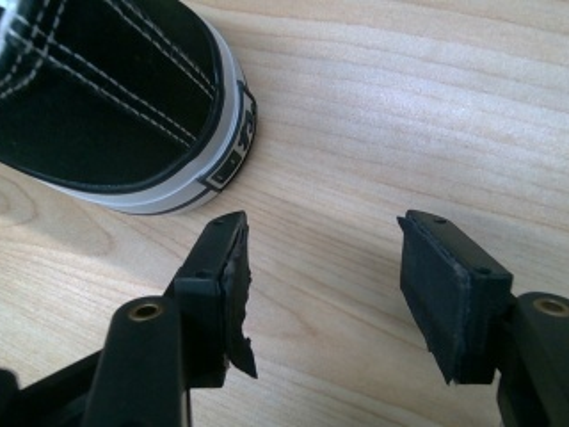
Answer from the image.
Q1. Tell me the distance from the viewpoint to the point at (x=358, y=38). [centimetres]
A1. Roughly 13.8 centimeters.

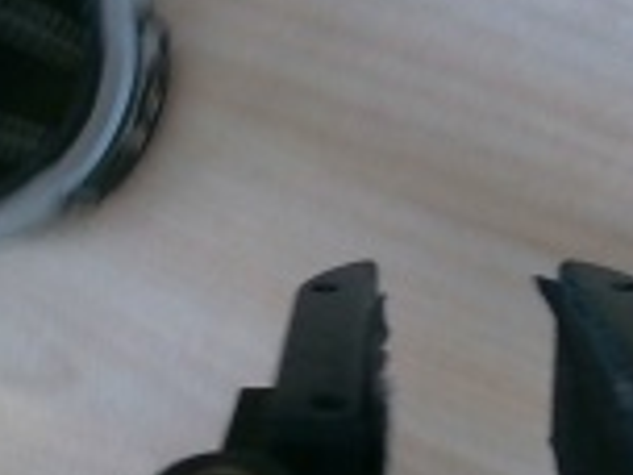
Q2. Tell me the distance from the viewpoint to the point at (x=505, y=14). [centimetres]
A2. Roughly 16.2 centimeters.

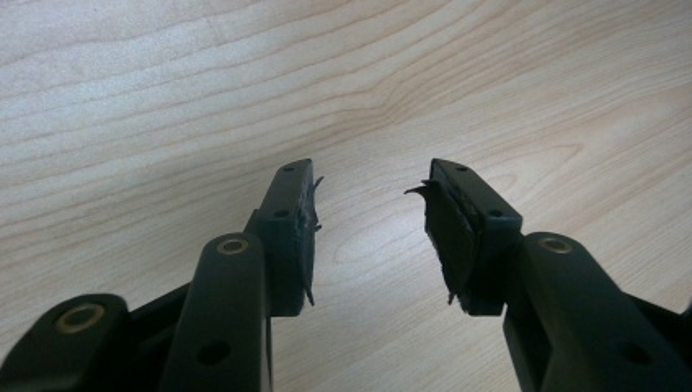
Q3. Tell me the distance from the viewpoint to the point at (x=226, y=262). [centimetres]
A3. Roughly 7.0 centimeters.

